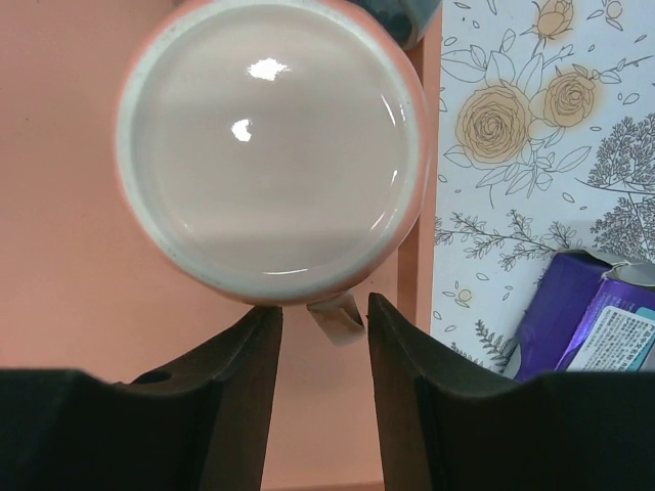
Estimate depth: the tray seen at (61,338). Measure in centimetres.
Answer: 20.0 centimeters
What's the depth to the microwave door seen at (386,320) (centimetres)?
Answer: I can't spot any microwave door.
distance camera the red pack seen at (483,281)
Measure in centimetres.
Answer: I don't see a red pack.
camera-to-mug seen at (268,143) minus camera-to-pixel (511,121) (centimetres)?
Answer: -10.8 centimeters
